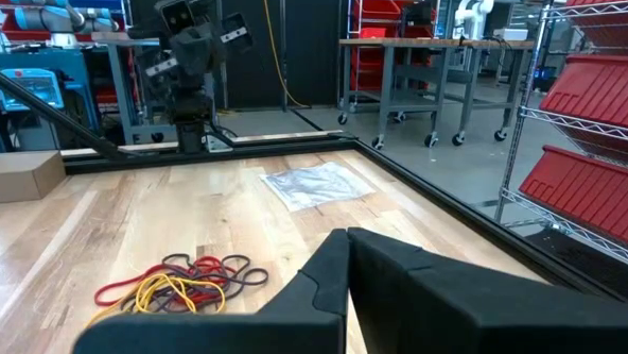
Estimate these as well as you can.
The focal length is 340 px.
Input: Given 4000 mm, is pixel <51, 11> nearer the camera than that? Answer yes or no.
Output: yes
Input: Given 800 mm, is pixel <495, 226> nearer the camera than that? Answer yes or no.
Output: yes
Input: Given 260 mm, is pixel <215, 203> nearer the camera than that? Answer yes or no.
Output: no
